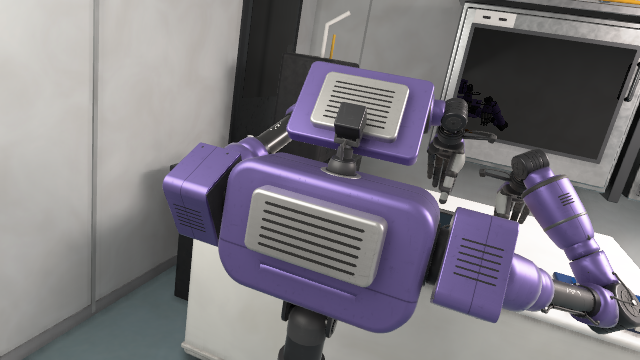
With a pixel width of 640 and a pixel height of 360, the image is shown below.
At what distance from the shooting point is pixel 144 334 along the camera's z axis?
2348 millimetres

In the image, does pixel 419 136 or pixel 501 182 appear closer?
pixel 419 136

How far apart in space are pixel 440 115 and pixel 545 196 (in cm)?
39.5

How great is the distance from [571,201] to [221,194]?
0.994m

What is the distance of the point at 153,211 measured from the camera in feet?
8.909

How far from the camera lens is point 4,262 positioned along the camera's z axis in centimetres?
184.4

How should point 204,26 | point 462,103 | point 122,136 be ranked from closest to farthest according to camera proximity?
point 462,103, point 122,136, point 204,26

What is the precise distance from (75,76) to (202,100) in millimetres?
1022

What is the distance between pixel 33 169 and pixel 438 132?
1.736 meters

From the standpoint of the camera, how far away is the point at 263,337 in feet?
6.693

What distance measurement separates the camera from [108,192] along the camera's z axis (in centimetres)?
231.1

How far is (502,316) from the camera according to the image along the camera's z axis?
161.9cm

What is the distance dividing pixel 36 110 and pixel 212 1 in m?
1.377

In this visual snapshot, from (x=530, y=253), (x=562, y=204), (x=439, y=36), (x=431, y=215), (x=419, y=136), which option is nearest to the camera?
(x=431, y=215)

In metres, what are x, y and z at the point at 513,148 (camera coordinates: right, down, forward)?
(1.604, -0.261, 3.475)

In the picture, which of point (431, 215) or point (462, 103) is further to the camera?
point (462, 103)

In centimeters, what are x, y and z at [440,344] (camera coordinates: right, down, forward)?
(49.8, 68.0, 173.3)

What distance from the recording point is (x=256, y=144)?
123.3 centimetres

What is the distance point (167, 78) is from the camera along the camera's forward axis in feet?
8.282

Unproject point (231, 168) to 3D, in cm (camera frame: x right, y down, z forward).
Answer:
(-22.9, -3.0, 108.6)

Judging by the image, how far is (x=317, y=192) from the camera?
0.937 m

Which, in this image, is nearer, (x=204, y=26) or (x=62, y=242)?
(x=62, y=242)

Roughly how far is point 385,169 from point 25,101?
132.02 inches
